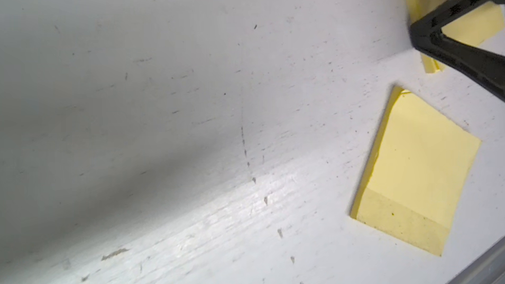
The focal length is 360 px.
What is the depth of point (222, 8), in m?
0.16
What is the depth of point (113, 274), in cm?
14.8
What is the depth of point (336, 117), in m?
0.19
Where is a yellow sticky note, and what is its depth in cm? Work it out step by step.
Location: (424, 152)
Opposite edges: (394, 236), (438, 112)
Size in the image = √((438 − 394)² + (236 − 112)²) = 132 px
Physical size ≈ 7.6 cm
Depth = focal length × physical size / size in the image = 360 × 7.6 / 132 = 20.7 cm
